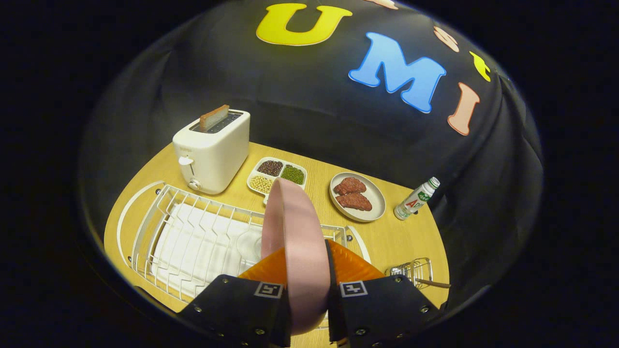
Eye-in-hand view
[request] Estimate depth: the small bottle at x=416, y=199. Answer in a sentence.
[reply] From the viewpoint of this photo, the small bottle at x=416, y=199 is 405 mm away.
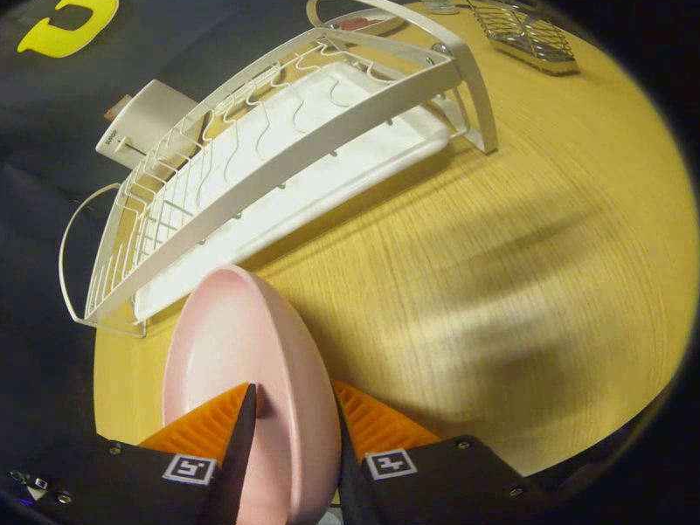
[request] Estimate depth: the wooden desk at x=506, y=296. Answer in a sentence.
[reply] From the viewpoint of this photo, the wooden desk at x=506, y=296 is 112 mm away.
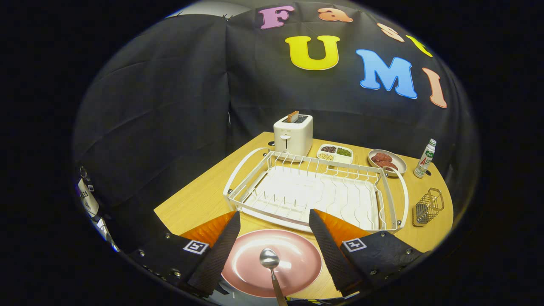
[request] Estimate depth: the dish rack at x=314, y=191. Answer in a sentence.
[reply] From the viewpoint of this photo, the dish rack at x=314, y=191 is 375 mm away.
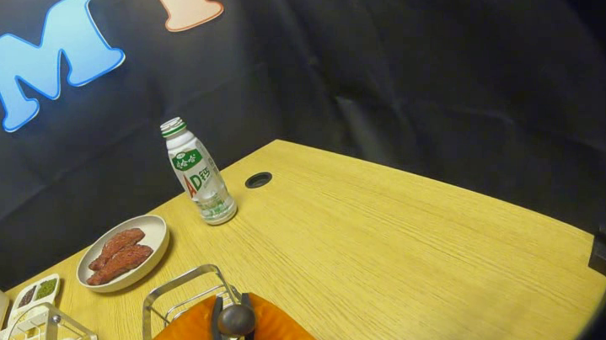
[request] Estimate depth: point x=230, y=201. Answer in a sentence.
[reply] From the viewpoint of this photo, point x=230, y=201 is 413 mm away.
